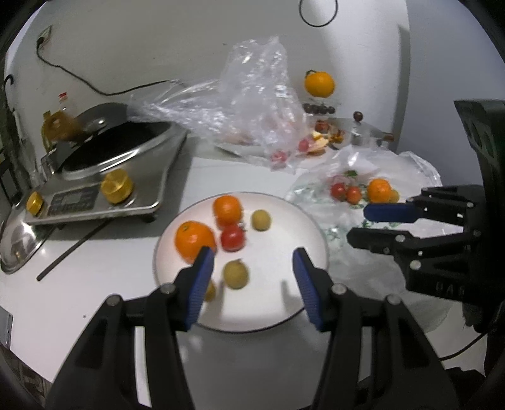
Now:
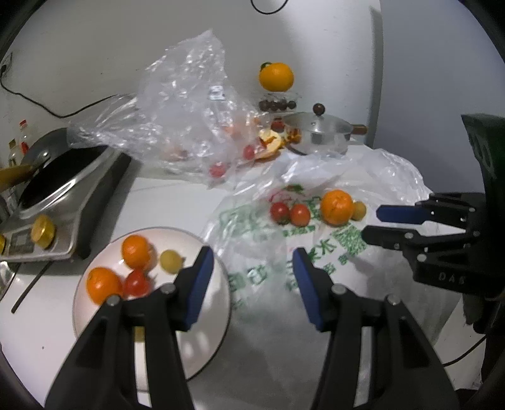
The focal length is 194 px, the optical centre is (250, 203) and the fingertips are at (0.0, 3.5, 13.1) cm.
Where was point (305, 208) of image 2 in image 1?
[358, 189]
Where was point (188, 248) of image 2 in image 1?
[276, 211]
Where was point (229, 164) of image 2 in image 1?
[290, 153]
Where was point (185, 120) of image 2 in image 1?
[258, 110]
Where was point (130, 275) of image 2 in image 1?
[225, 230]
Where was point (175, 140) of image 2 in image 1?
[243, 126]
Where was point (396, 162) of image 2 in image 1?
[421, 163]
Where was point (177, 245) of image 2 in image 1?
[267, 207]
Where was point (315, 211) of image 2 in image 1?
[362, 195]
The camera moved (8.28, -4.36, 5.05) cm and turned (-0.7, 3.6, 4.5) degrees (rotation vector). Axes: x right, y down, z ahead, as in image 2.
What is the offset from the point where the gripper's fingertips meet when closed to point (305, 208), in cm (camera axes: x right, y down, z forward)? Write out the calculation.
In image 1: (358, 189)
Lens distortion: too large to triangulate
Depth: about 23.3 cm
Right of the camera = (x - centre x) * depth / focal length = (305 - 250) * 23.3 / 194 = 6.6 cm
Down from the camera = (y - centre y) * depth / focal length = (208 - 203) * 23.3 / 194 = 0.6 cm
Offset = (right, down, depth) - fingertips = (6.6, 0.6, 23.3) - (0.0, 3.5, 13.1) = (6.6, -2.9, 10.2) cm
Between the fingers? no
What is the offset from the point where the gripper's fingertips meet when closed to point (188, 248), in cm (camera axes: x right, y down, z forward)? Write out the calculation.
In image 1: (276, 211)
Lens distortion: small
With the camera's turn undone = (276, 211) rotated by (0.7, -3.6, -4.5) degrees = (264, 207)
Disparity in x = 264 - 188 = 76 px
Pixels from centre = 264 - 250 = 14 px
Depth = (focal length * move right - pixels from centre * move ahead) / disparity = (194 * 8.28 - 14 * 5.05) / 76 = (1606.32 - 70.7) / 76 = 1535.62 / 76 = 20.2 cm
Right of the camera: about -6.9 cm
Down from the camera: about 5.0 cm
Offset = (right, down, depth) - fingertips = (-6.9, 5.0, 20.2) - (0.0, 3.5, 13.1) = (-6.9, 1.5, 7.1) cm
Between the fingers? no
